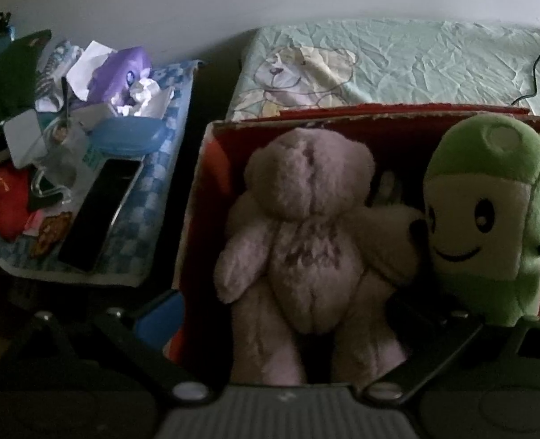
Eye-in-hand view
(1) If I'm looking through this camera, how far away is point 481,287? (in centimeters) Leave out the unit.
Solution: 12.6
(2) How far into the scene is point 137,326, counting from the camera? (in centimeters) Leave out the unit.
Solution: 9.7
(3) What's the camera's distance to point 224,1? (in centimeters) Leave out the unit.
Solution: 53.5
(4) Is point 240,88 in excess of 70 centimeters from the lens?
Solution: No
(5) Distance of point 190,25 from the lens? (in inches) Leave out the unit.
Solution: 23.1
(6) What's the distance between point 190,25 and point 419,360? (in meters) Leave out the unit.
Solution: 0.709
